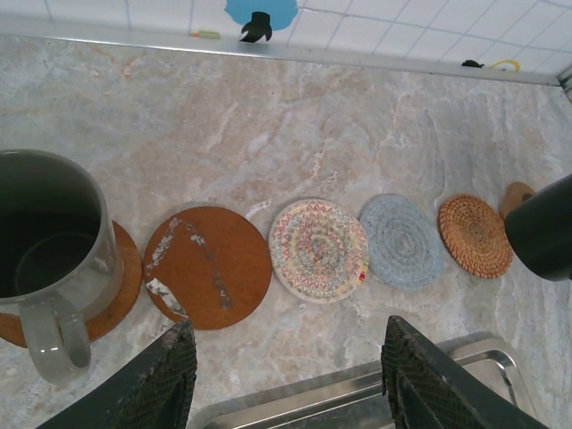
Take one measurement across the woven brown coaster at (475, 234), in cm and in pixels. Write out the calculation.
True size ≈ 10.7 cm
Opposite edges: (462, 194), (486, 278)
Size in the image = √((486 - 462)² + (278 - 194)²) = 87 px
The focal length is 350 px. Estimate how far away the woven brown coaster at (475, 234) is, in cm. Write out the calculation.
Distance = focal length · true size / size in the image = 350 · 10.7 / 87 = 43.0 cm
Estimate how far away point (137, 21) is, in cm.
40.6
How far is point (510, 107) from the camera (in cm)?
55.8
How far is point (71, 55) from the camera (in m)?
0.35
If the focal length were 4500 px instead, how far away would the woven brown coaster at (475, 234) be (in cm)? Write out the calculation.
Distance = focal length · true size / size in the image = 4500 · 10.7 / 87 = 553.4 cm
